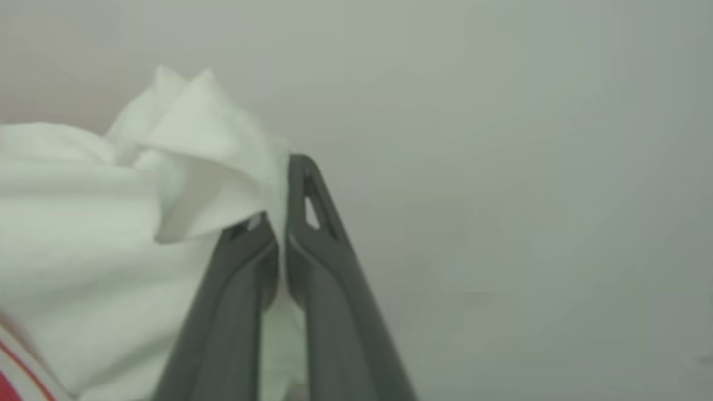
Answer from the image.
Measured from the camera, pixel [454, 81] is 25 cm away.
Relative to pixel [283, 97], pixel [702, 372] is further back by 19 cm.
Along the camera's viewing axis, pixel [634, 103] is 27 cm out.
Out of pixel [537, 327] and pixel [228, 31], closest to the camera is pixel [228, 31].
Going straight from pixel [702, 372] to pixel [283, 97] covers 42 cm.
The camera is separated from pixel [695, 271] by 36 cm.
